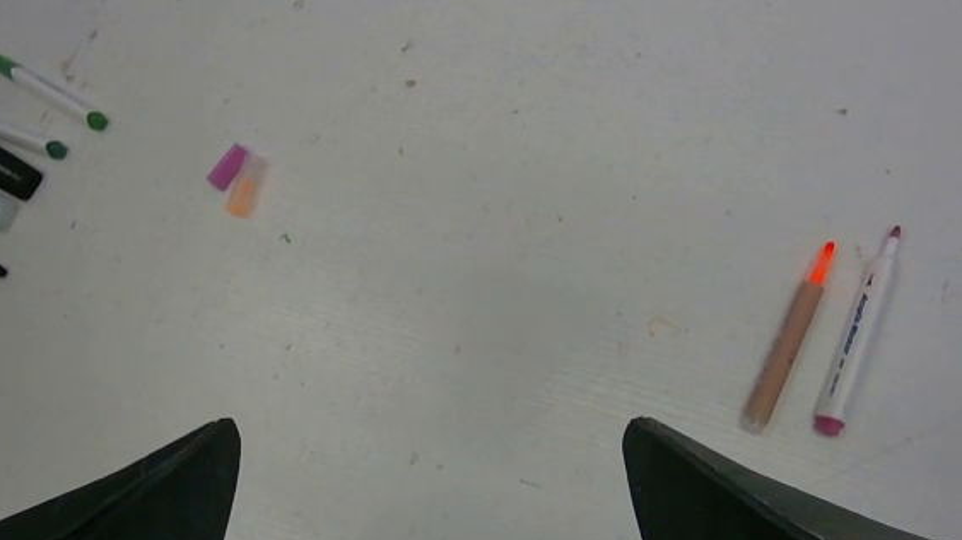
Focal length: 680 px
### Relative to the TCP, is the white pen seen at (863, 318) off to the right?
Yes

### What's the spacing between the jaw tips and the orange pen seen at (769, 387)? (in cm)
Approximately 24.6 cm

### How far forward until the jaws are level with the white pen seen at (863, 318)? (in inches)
Approximately 5.1 in

